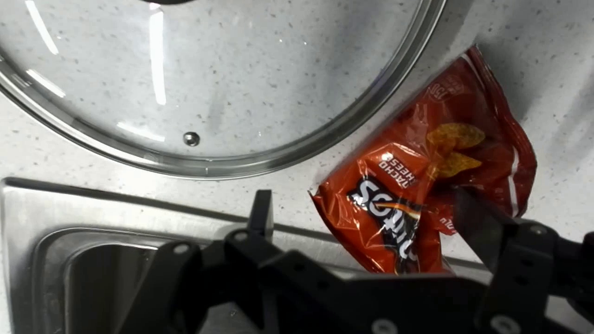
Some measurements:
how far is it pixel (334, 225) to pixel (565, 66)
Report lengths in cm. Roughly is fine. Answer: Around 19 centimeters
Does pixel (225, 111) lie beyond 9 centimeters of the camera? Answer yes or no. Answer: Yes
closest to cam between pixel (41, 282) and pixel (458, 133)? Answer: Pixel (458, 133)
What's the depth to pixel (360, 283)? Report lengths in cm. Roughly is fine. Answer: Around 9 centimeters
